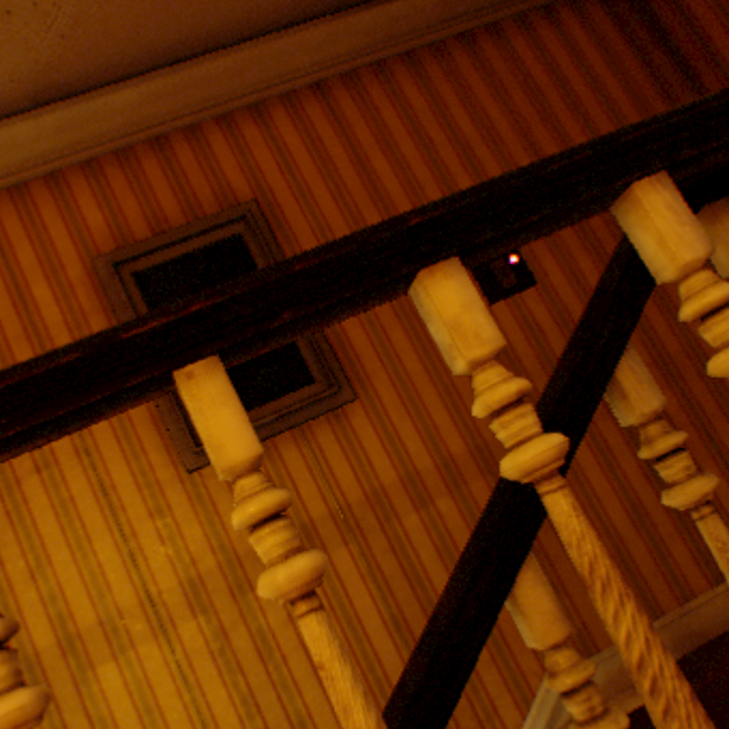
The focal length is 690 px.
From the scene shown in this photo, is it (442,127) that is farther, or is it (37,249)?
(442,127)

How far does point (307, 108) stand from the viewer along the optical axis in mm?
3359

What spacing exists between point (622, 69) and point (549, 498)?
137 inches

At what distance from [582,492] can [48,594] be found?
2.17 m

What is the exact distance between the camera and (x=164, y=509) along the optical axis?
2.59 metres

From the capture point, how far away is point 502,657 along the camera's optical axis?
261 cm

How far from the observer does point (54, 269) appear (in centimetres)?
286

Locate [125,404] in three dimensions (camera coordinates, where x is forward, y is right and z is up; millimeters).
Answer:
(827, -297, -52)

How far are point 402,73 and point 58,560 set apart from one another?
8.91ft

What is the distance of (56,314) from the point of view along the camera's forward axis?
279 cm

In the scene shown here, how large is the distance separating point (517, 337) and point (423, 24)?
163 cm

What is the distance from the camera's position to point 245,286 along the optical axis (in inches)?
32.4

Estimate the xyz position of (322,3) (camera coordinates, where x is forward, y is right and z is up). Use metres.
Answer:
(3.33, -0.21, 1.61)

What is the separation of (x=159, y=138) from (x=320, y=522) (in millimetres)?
1869

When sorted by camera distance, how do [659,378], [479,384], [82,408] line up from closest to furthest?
[82,408] → [479,384] → [659,378]

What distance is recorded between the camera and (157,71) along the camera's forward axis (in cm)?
316

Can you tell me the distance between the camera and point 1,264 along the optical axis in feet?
9.29

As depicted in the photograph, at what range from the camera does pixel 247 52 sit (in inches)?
129

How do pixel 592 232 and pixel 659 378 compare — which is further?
pixel 592 232

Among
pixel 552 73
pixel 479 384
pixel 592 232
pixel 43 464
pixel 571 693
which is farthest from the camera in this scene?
pixel 552 73

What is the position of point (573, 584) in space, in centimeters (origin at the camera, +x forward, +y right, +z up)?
(276, 84, -90)

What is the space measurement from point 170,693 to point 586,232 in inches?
106

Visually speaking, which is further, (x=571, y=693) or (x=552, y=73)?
(x=552, y=73)
